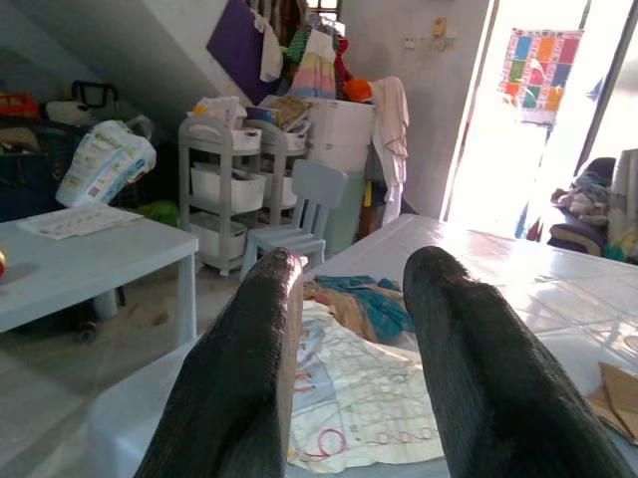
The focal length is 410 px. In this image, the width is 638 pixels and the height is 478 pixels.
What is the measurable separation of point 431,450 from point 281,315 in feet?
0.672

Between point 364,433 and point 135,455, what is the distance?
0.124m

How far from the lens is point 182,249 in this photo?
3.948ft

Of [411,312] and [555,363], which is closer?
[555,363]

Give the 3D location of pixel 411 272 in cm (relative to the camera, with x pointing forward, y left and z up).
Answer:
(9.9, -2.3, -0.9)

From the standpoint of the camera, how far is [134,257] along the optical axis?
42.27 inches

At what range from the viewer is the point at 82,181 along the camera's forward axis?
1444 mm

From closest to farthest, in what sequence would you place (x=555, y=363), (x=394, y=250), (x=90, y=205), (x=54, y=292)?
(x=555, y=363) < (x=394, y=250) < (x=54, y=292) < (x=90, y=205)

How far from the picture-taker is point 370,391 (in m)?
0.249

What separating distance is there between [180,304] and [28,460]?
20.38 inches

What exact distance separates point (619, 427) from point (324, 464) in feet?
0.699

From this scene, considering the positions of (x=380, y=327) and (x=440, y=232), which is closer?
(x=380, y=327)

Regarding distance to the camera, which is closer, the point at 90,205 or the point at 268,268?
the point at 268,268

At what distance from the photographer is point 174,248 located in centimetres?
117.4

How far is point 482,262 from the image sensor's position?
0.632m

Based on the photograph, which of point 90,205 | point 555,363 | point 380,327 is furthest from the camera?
point 90,205

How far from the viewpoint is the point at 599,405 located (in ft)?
0.988

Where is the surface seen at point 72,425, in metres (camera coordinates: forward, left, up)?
(1.070, 0.645, -0.503)

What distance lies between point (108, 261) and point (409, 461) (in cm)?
100.4

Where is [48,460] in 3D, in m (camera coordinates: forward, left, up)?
(0.971, 0.640, -0.538)

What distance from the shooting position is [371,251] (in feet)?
2.017

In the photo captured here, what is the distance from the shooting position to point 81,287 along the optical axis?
91.9 cm

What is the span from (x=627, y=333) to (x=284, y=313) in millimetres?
527
